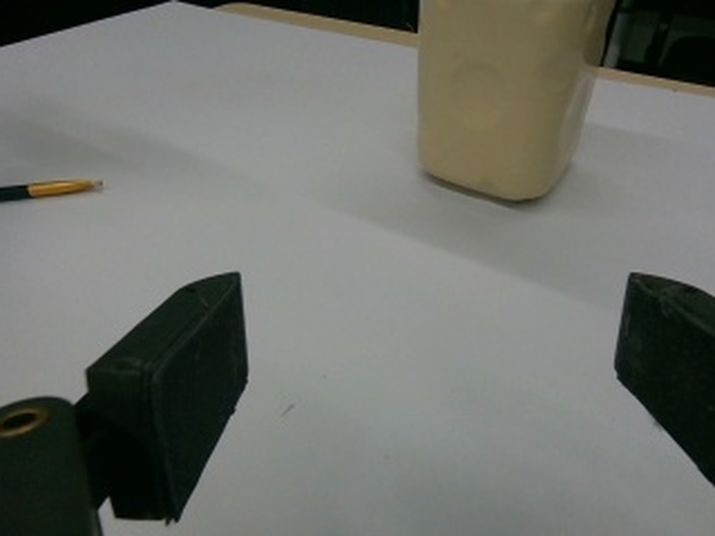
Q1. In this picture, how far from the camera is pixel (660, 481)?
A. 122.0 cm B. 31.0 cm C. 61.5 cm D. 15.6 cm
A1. D.

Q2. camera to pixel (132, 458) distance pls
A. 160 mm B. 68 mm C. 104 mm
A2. B.

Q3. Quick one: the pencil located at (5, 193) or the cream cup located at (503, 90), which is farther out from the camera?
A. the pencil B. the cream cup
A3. A.

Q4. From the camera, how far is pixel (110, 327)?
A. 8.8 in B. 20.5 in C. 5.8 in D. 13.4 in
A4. A.

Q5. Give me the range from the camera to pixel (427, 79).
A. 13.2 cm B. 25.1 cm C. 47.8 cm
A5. B.

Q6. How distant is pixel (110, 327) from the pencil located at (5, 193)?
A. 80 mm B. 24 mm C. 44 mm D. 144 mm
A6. D.

